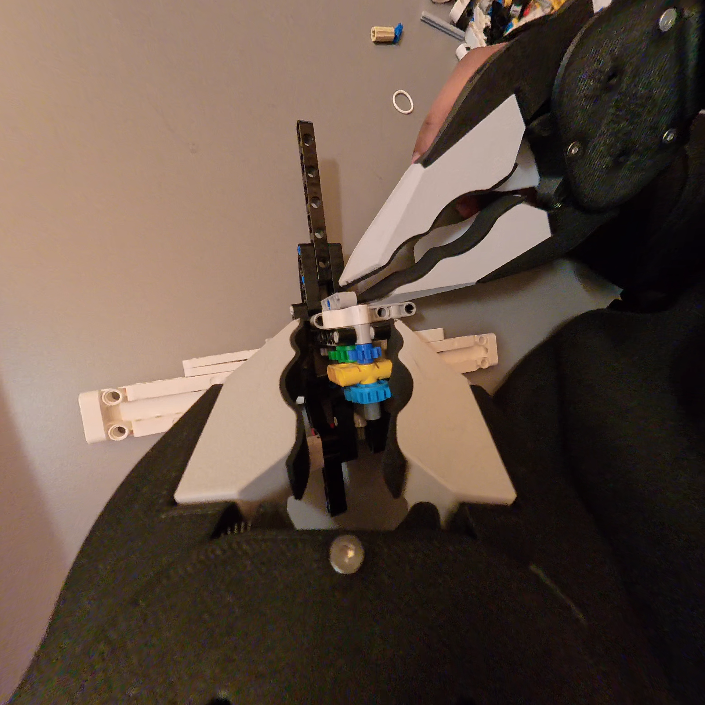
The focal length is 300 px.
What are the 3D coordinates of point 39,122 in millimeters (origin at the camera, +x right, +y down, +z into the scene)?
(-152, -112, 144)

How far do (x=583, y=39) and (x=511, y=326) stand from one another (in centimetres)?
15.8

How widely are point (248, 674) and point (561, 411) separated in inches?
7.70

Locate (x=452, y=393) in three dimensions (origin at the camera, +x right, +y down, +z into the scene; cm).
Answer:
(3.0, 1.2, 9.0)

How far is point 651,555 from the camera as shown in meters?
0.13

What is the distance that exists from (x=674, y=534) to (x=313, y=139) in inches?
10.05

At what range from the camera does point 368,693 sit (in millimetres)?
37

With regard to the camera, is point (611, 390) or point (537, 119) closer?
point (537, 119)

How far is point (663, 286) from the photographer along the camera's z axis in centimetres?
23.8

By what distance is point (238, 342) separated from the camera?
162 millimetres

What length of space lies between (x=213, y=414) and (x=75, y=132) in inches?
6.90

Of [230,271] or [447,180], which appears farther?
[230,271]

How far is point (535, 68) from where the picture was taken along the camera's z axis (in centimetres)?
11.1

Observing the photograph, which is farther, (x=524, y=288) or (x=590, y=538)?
(x=524, y=288)

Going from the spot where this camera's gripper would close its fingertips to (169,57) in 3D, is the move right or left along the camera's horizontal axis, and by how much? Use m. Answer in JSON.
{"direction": "left", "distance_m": 0.103}

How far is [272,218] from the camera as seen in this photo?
176 millimetres

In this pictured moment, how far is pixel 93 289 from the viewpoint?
144 millimetres

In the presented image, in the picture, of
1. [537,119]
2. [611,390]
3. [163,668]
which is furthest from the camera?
[611,390]

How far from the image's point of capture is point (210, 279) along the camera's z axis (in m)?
0.16

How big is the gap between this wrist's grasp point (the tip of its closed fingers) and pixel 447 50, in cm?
25.4

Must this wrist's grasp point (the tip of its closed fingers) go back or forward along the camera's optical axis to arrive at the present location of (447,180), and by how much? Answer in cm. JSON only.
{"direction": "back", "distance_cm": 2.6}

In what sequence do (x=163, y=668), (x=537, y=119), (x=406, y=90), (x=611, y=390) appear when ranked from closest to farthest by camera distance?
1. (x=163, y=668)
2. (x=537, y=119)
3. (x=611, y=390)
4. (x=406, y=90)

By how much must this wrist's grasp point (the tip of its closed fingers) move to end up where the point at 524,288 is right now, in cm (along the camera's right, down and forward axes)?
(13.8, -3.7, 8.3)

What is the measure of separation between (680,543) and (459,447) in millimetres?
131

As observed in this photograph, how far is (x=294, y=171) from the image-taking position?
184 mm

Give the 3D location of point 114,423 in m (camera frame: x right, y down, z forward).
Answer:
(-0.109, 0.033, 0.136)

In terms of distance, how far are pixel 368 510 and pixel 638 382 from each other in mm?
165
